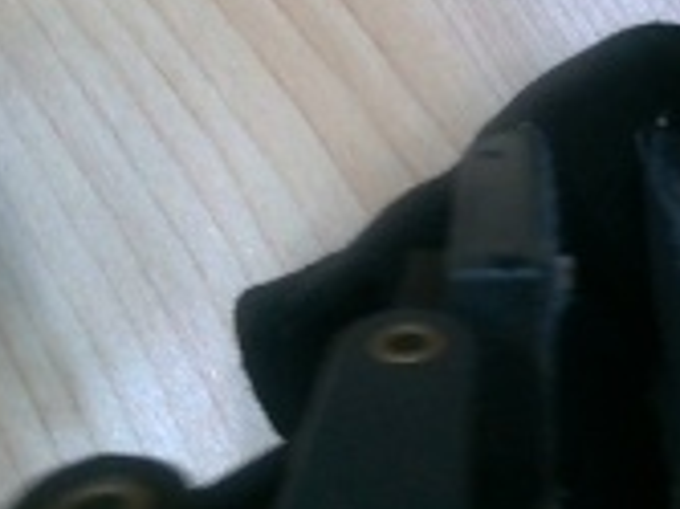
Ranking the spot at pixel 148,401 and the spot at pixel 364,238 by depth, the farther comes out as the spot at pixel 148,401.
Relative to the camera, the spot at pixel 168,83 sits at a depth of 13.6 cm.
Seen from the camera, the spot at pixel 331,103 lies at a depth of 13.0 cm.
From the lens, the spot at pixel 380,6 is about 13.2 cm away.
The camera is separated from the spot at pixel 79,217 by 13.4 cm.
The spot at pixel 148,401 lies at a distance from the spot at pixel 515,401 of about 6.7 cm.
